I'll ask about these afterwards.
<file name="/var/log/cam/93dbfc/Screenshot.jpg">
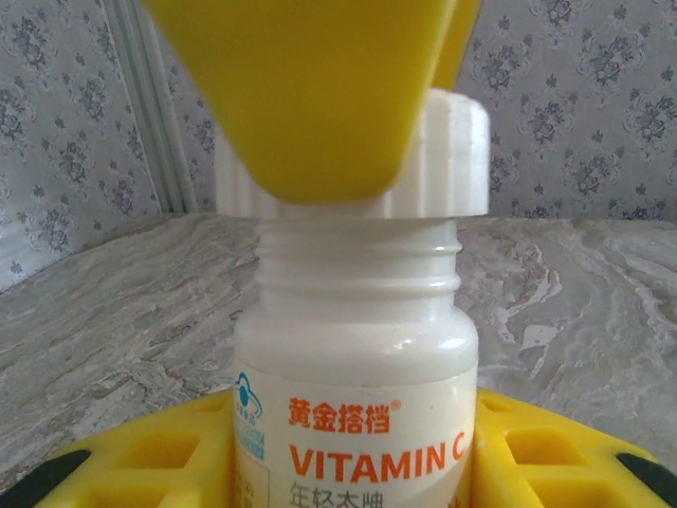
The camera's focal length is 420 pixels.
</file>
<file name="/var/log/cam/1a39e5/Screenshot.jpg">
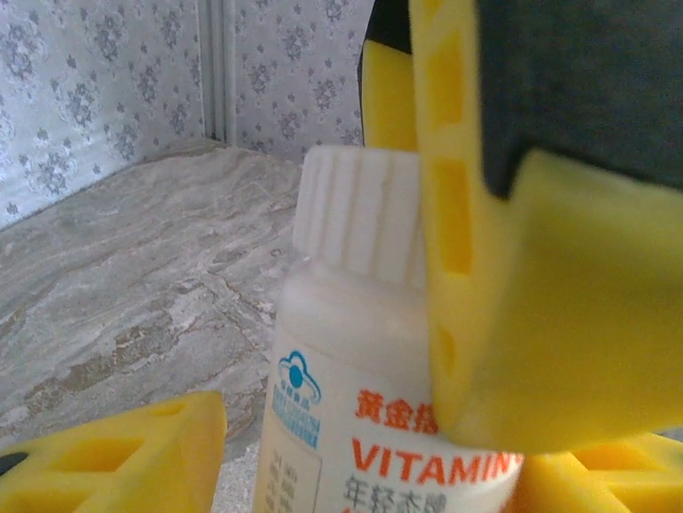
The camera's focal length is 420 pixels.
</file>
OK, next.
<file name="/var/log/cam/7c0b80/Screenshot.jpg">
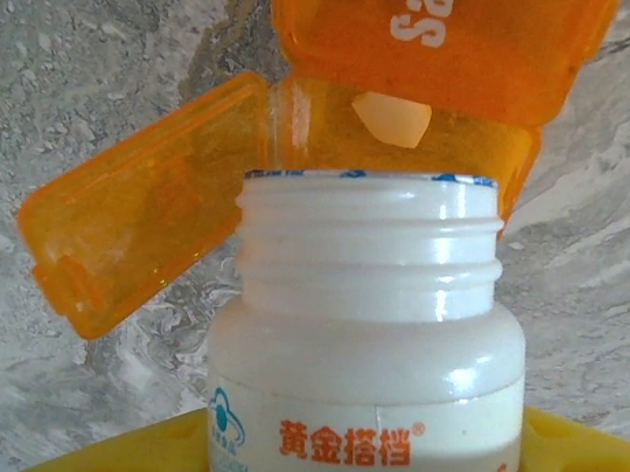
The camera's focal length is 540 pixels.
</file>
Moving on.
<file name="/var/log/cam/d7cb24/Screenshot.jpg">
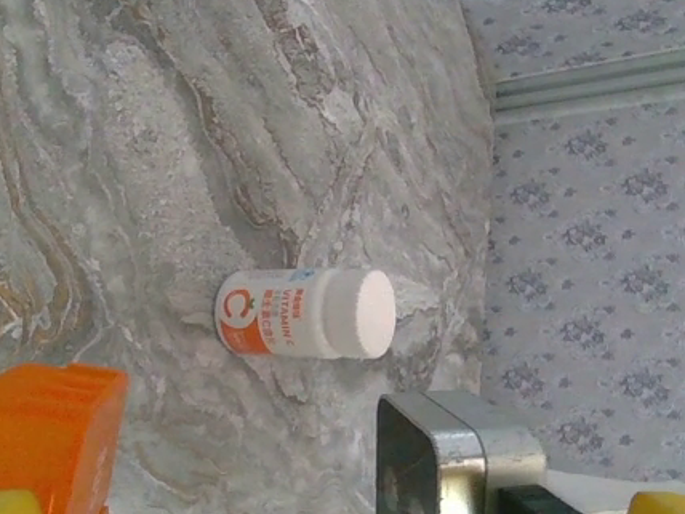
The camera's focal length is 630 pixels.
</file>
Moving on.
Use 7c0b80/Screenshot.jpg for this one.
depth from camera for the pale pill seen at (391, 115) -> About 3.1 inches from the camera.
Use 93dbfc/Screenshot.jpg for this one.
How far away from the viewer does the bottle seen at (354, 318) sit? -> The bottle seen at (354, 318) sits about 2.3 inches away.
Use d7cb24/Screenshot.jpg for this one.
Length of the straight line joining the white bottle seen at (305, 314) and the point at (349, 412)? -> 6.8 inches or so.
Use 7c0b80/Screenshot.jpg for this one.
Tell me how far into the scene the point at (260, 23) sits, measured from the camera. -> Roughly 3.9 inches from the viewpoint.
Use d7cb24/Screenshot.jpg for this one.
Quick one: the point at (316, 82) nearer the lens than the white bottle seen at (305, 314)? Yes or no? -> No.
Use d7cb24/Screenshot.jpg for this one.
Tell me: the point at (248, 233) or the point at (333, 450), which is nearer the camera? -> The point at (248, 233) is in front.
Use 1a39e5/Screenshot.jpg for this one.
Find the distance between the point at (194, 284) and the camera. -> I'd say 16.3 inches.
